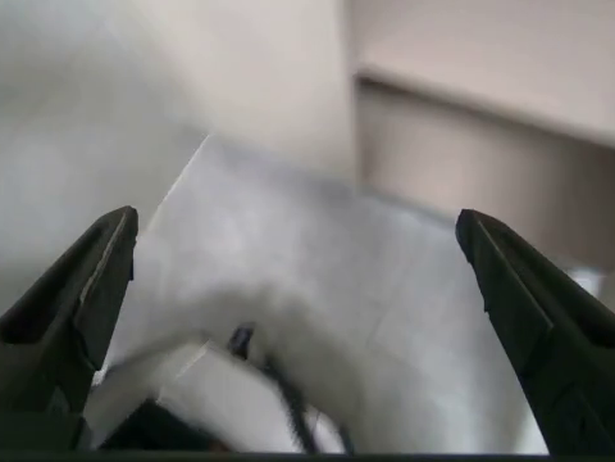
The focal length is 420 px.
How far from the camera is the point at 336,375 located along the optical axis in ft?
2.54

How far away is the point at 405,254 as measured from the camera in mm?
839

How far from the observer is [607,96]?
43.4 centimetres

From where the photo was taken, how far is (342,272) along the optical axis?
0.84m

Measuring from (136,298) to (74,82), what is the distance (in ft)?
1.53

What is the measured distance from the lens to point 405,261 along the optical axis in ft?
2.74

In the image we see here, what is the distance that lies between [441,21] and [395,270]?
462 millimetres

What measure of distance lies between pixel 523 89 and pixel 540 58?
0.145 ft

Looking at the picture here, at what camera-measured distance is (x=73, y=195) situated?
0.75m

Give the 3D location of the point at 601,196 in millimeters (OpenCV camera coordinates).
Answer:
(436, -51, 662)

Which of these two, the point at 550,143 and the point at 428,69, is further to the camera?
the point at 550,143

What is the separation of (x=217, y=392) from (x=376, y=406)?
0.32 metres

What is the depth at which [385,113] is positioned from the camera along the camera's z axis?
780 millimetres

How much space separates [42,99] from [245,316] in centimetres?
52.6

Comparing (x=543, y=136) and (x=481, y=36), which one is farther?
(x=543, y=136)

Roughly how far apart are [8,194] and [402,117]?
684mm

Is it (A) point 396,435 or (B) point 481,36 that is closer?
(B) point 481,36

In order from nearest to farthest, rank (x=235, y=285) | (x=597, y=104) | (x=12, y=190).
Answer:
(x=597, y=104) < (x=12, y=190) < (x=235, y=285)

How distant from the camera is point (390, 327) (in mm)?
792

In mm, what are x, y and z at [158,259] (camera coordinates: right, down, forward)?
(-339, 66, 925)

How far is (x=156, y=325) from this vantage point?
34.27 inches

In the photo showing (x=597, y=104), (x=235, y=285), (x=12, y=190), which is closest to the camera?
(x=597, y=104)

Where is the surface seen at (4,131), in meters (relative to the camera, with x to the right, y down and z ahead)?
(-0.455, -0.150, 0.586)
